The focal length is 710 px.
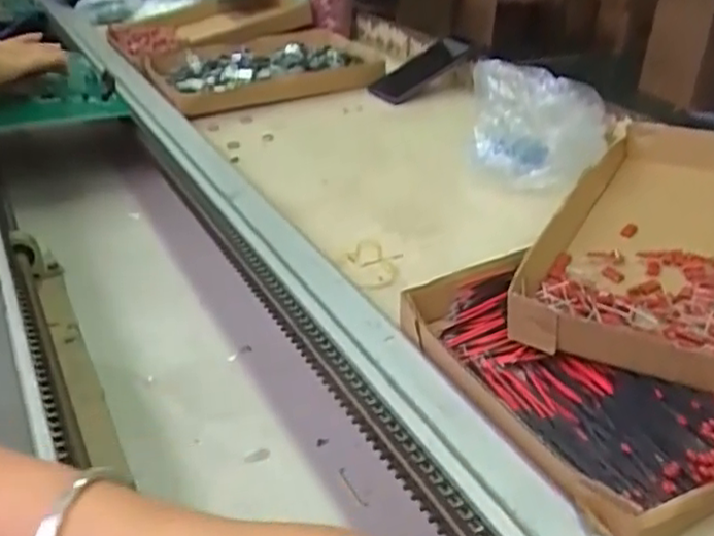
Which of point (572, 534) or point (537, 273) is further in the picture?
point (537, 273)

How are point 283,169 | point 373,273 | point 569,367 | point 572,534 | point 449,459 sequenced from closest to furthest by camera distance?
point 572,534 → point 449,459 → point 569,367 → point 373,273 → point 283,169

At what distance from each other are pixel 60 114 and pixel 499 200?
2.200 ft

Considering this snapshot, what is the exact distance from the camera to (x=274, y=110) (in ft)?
3.39

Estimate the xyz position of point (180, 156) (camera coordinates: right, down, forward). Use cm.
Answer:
(-20.8, -13.2, 84.4)

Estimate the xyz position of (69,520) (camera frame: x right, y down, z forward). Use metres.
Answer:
(-0.089, 0.078, 0.222)

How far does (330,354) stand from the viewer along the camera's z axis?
20.54 inches

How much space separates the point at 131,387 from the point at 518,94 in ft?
1.52

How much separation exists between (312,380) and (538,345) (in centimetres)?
23.0

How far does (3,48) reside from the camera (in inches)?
44.83

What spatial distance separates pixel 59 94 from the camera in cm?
113.9

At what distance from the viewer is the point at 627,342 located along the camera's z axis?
428 mm

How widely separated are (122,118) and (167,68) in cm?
31.6

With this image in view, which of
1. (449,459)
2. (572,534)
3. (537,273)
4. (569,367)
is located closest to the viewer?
(572,534)

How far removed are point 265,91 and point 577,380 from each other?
26.87 inches

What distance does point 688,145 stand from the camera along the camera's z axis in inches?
23.95

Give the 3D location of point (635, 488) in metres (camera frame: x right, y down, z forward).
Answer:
(0.153, 0.121, 0.394)

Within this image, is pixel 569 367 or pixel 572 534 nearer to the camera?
pixel 572 534

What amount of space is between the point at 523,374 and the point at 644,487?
10.8cm

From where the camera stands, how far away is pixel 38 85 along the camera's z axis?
44.90 inches

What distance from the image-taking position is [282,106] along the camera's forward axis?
1.02m

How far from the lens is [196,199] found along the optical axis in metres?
0.81

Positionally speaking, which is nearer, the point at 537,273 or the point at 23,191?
the point at 537,273
